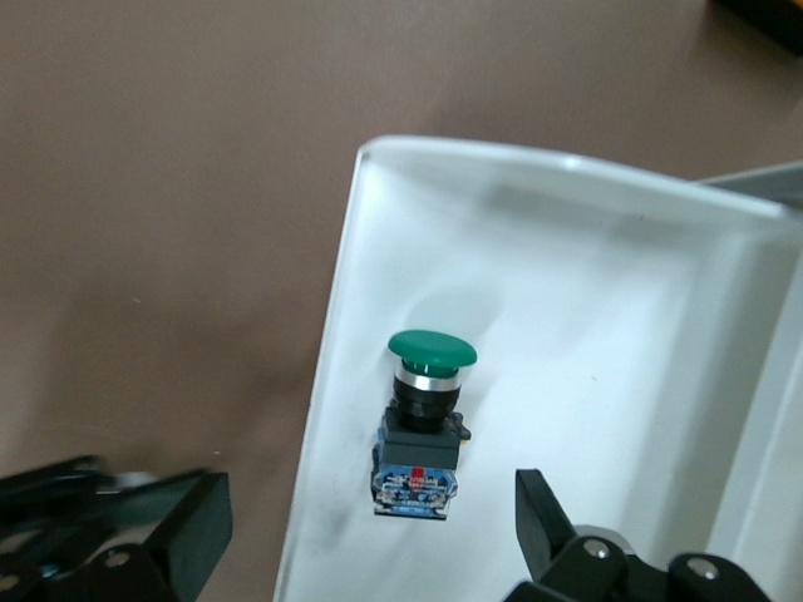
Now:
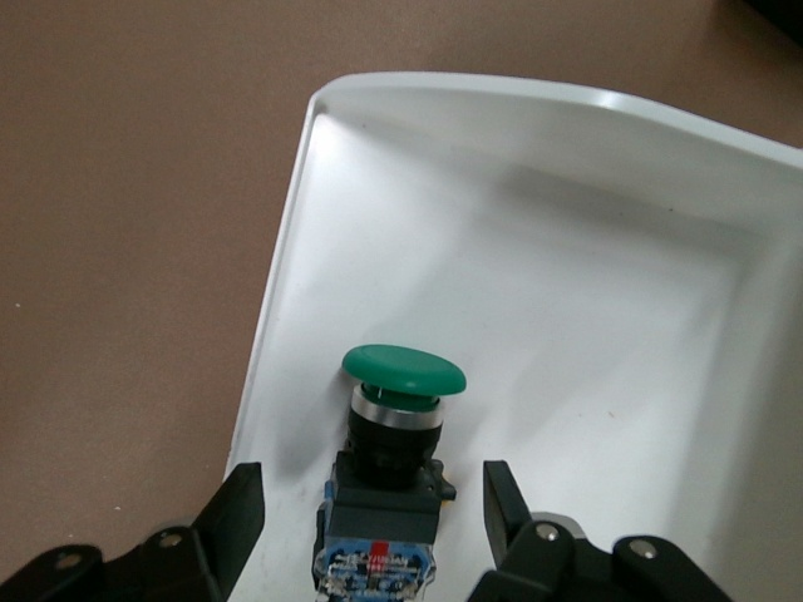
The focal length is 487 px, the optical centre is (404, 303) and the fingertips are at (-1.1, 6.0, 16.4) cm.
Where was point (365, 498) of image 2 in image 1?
[407, 438]
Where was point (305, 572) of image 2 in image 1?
[366, 490]
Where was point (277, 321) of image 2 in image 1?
[341, 314]
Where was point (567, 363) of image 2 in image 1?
[560, 338]
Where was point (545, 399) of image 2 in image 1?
[542, 367]
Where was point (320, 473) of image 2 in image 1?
[373, 422]
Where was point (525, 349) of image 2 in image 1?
[526, 329]
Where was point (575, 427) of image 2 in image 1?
[566, 387]
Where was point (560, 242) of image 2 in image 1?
[553, 248]
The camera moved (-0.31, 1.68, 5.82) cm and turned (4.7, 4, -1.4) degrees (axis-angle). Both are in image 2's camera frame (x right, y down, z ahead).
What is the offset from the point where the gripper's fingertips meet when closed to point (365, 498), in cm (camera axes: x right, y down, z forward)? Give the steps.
Match in image 1: (407, 438)
Lens distortion: small
Corrected for the turn = (407, 438) rotated by (-4.7, -4, 1.4) degrees = (369, 482)
Parallax in y = 482 − 498 = -16 px
Pixels from centre = 482 − 303 = 179 px
Depth = (focal length × move down − pixels from centre × move ahead) ÷ parallax = (487 × 1.68 − 179 × 5.82) ÷ (-16) = (818.16 − 1041.78) ÷ (-16) = -223.62 ÷ (-16) = 14.0 cm
Right of the camera = (x − centre x) × depth ÷ focal length = (365 − 404) × 14.0 ÷ 487 = -1.1 cm
Down from the camera = (y − centre y) × depth ÷ focal length = (498 − 303) × 14.0 ÷ 487 = 5.6 cm
From the fingertips = (right, down, depth) − fingertips = (-1.1, 5.6, 14.0) − (-1.1, 6.0, 16.4) = (0.0, -0.4, -2.4) cm
Between the fingers? yes
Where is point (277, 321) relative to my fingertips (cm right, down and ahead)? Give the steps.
Match in image 1: (341, 314)
Lens distortion: small
Corrected for the turn = (341, 314) rotated by (-4.7, -4, 1.4) degrees = (305, 353)
Parallax in y = 353 − 321 = 32 px
Pixels from centre = 353 − 303 = 50 px
Depth = (focal length × move down − pixels from centre × move ahead) ÷ parallax = (487 × 1.68 − 50 × 5.82) ÷ 32 = (818.16 − 291) ÷ 32 = 527.16 ÷ 32 = 16.5 cm
Right of the camera = (x − centre x) × depth ÷ focal length = (277 − 404) × 16.5 ÷ 487 = -4.3 cm
Down from the camera = (y − centre y) × depth ÷ focal length = (321 − 303) × 16.5 ÷ 487 = 0.6 cm
From the fingertips = (right, down, depth) − fingertips = (-4.3, 0.6, 16.5) − (-1.1, 6.0, 16.4) = (-3.2, -5.4, 0.1) cm
Between the fingers? no
